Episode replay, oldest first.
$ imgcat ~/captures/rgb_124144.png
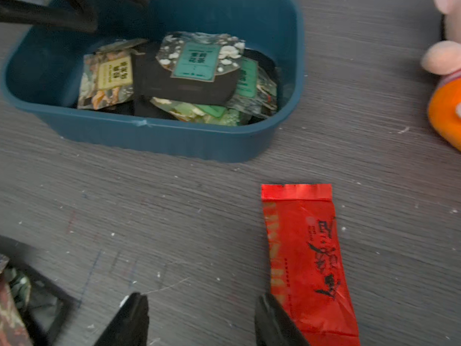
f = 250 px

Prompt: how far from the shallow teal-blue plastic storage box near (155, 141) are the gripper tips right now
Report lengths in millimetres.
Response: roughly 131mm

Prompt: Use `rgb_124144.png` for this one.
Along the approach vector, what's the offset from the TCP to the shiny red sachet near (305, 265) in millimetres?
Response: roughly 63mm

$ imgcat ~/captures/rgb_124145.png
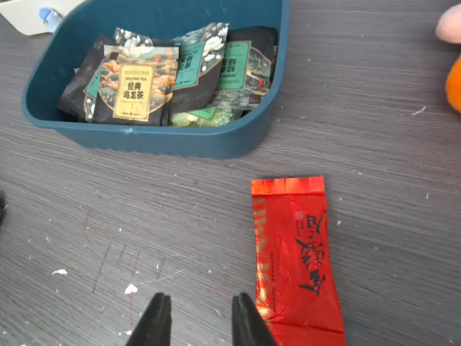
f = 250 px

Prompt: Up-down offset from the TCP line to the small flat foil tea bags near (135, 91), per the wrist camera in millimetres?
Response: up by 38mm

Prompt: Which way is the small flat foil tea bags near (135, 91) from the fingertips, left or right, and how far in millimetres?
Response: left by 68mm

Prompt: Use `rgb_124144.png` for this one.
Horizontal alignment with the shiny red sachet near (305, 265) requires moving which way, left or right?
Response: right

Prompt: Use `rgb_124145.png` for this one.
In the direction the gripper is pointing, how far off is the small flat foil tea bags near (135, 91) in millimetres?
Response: roughly 173mm

